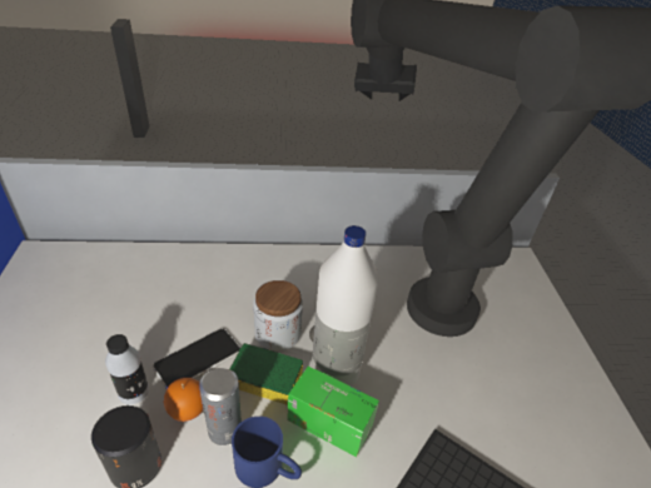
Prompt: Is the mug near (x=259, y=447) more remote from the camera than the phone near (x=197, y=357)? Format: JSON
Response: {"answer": false}

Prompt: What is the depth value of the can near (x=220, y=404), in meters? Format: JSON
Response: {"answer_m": 0.650}

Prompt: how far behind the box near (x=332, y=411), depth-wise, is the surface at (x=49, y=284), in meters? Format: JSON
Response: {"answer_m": 0.258}

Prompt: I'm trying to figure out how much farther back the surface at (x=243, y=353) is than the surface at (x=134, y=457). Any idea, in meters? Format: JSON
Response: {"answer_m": 0.207}

